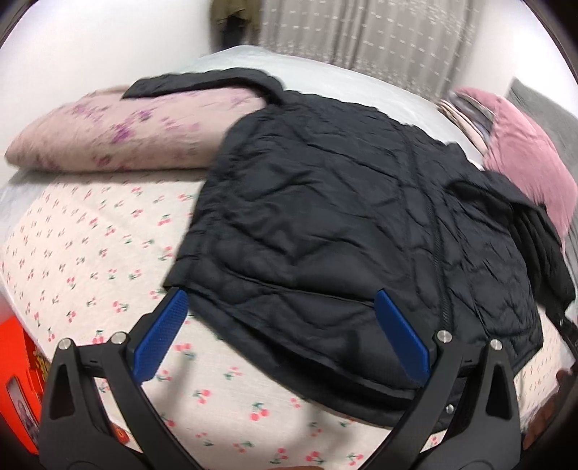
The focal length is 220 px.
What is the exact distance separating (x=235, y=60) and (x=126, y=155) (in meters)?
0.895

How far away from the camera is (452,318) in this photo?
17.3 centimetres

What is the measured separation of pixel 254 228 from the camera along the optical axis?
19.1 cm

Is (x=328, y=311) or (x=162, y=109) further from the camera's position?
(x=162, y=109)

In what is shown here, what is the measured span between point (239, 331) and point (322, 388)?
80 mm

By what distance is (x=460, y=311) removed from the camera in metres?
0.177

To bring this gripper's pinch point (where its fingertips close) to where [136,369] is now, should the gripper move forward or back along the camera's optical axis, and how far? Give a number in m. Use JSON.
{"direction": "back", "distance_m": 0.079}

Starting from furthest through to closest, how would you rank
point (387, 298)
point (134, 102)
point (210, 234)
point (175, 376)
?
point (134, 102) → point (210, 234) → point (175, 376) → point (387, 298)

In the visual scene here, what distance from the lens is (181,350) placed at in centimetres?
15.0

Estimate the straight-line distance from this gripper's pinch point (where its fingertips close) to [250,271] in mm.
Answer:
49

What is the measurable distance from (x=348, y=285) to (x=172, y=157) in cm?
26.6

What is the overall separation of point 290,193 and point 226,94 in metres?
0.228

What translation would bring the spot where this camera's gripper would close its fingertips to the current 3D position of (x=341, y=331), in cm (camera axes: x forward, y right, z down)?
(0.9, 4.3, 3.4)

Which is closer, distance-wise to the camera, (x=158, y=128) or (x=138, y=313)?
(x=138, y=313)

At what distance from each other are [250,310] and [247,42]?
2596mm

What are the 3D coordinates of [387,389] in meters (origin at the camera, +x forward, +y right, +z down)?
(0.116, 0.076, 0.113)

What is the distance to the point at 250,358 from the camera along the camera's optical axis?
15.3 centimetres

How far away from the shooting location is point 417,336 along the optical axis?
65 millimetres

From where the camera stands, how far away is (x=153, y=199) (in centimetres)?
24.3

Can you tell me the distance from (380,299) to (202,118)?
0.951 ft

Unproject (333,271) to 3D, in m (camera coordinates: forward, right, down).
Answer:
(0.161, 0.039, 0.030)

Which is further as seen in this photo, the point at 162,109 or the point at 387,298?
the point at 162,109

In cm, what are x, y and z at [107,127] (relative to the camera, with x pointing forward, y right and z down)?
(23.5, -26.3, -15.8)

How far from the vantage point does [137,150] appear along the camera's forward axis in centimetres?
25.5

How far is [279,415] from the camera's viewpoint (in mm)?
128

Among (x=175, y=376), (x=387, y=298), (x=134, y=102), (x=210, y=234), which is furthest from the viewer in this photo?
(x=134, y=102)

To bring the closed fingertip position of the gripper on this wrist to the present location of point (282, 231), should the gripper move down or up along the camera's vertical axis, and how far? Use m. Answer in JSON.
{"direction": "up", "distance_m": 0.035}
